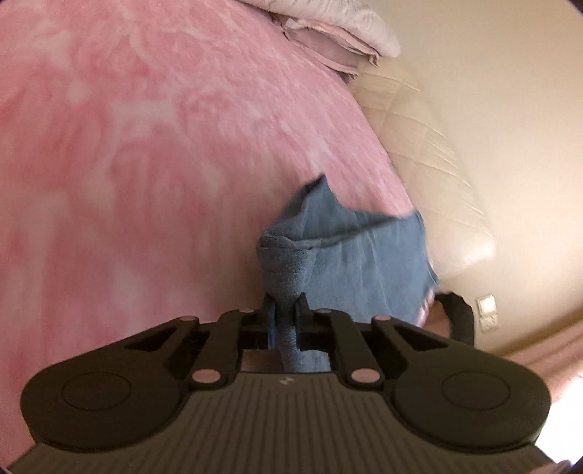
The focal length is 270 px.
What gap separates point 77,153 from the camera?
125 mm

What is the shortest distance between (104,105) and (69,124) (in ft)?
0.116

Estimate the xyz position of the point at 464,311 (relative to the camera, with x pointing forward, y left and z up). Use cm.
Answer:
(65.7, -52.2, -23.2)

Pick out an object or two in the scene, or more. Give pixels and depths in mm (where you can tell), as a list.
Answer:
- cream quilted headboard (419, 146): 858 mm
- blue fleecy cloth (364, 263)
- pink bedspread (146, 182): 161 mm

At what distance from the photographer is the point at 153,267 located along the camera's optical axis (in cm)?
14.4

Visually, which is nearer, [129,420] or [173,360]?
[129,420]

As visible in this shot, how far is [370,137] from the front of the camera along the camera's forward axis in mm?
766

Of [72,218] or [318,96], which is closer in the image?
[72,218]

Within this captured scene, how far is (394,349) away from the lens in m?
0.073

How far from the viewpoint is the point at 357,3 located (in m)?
0.550

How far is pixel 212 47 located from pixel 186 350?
0.364m

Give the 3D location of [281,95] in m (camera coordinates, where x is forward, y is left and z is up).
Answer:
(0.391, 0.011, 0.218)

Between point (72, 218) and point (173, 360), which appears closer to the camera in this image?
point (173, 360)

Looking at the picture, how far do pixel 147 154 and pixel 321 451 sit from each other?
19.5 centimetres

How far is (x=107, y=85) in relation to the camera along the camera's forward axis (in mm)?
155

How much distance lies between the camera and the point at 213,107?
250mm

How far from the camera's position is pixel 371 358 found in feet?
0.224

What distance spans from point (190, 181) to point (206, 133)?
6.3 centimetres
